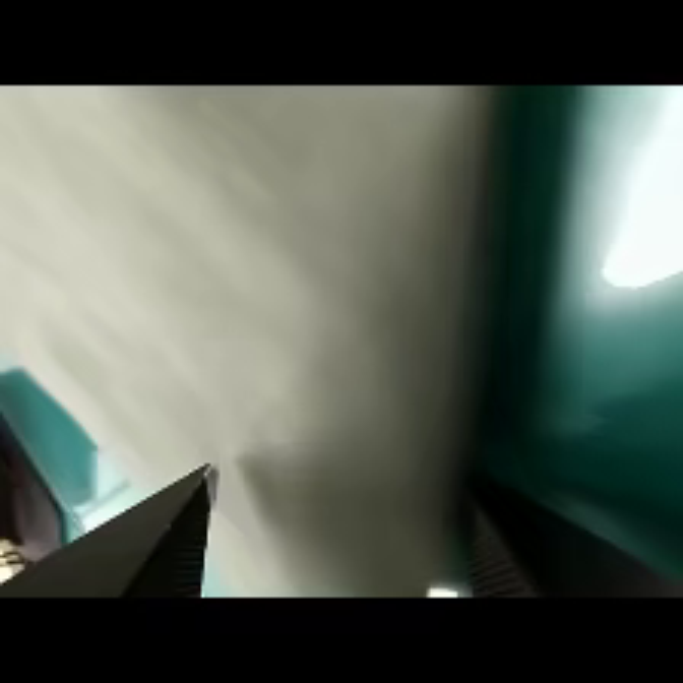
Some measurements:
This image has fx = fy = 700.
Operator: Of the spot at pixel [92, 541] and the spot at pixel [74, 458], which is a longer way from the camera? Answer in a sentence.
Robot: The spot at pixel [74, 458] lies farther out.
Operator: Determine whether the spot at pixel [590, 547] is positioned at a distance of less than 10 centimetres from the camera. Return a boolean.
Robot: False
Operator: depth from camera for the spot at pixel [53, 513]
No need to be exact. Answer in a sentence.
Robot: It's roughly 51 centimetres from the lens.
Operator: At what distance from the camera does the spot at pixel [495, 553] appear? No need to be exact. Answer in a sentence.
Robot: It's 14 centimetres away.
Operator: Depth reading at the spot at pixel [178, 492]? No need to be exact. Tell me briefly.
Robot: Approximately 15 centimetres.
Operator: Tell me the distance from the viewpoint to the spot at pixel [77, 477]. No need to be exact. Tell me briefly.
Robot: About 44 centimetres from the camera.
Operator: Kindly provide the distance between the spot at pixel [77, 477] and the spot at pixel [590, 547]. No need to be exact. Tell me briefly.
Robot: Roughly 37 centimetres.
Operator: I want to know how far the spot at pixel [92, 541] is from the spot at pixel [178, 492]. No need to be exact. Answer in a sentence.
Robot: I'd say 3 centimetres.
